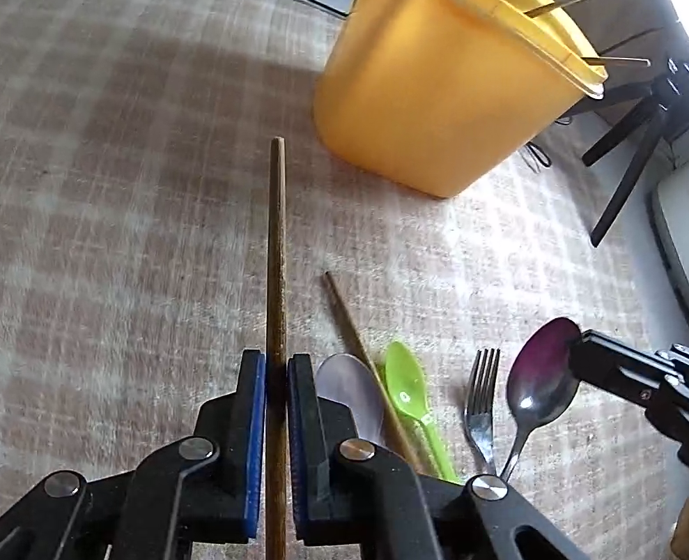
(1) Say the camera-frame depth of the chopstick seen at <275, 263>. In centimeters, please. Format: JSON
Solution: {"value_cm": 13.7}
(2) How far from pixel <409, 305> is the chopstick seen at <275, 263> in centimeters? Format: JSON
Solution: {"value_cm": 12.1}
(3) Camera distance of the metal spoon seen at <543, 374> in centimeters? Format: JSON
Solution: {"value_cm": 17.2}
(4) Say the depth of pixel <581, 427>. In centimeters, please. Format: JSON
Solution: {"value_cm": 27.6}
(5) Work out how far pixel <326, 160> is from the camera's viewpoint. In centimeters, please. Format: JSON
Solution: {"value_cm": 25.5}
